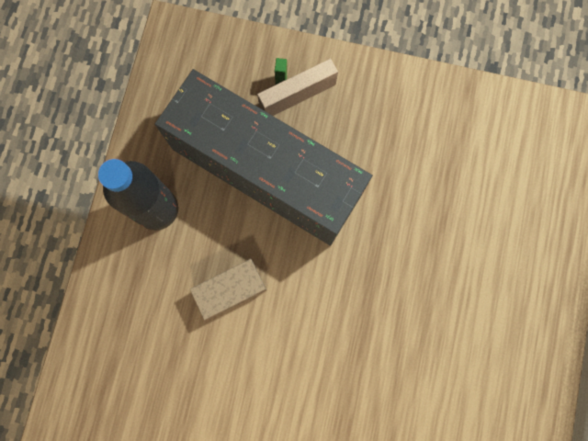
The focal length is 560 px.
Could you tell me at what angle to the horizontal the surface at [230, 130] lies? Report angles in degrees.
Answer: 0
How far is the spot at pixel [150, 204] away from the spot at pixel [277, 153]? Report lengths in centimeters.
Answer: 15.1
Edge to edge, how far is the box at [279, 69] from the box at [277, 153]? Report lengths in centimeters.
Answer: 6.6
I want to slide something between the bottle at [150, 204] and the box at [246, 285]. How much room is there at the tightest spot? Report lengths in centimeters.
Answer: 8.8
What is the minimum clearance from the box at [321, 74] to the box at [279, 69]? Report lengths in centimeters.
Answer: 0.6
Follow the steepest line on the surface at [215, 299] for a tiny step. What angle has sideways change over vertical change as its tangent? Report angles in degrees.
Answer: 90
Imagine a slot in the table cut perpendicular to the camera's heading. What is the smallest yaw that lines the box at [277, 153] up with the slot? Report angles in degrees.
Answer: 32
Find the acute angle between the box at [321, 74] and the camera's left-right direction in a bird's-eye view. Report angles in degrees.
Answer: 27
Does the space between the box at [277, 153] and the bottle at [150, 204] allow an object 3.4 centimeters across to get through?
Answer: Yes.
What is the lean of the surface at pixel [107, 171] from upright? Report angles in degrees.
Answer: 90
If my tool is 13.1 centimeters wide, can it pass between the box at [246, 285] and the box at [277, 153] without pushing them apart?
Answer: No.
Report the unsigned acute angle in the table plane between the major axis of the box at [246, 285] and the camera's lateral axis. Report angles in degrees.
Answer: 27
